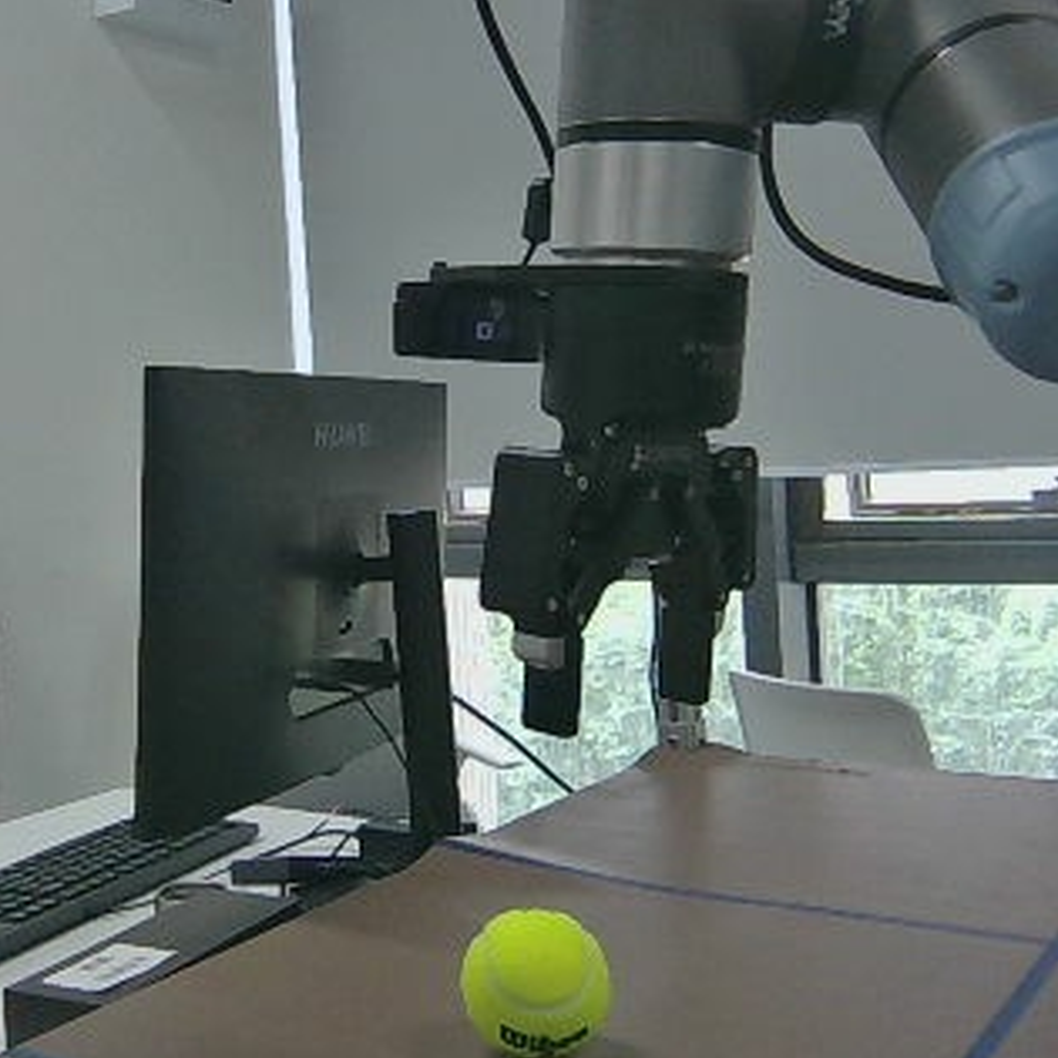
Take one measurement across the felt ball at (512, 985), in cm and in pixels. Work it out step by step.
Real size ≈ 6.7 cm
Edge pixels: (461, 985), (609, 985)
Size in the image = 609 − 461 = 148 px
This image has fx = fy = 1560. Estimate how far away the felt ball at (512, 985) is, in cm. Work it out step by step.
Distance from the camera = focal length × real size ÷ size in the image = 1560 × 6.7 ÷ 148 = 70.6 cm
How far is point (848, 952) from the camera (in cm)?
84.4
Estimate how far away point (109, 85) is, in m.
2.58
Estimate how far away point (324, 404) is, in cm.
122.7
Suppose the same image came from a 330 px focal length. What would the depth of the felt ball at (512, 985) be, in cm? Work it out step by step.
Distance from the camera = focal length × real size ÷ size in the image = 330 × 6.7 ÷ 148 = 14.9 cm
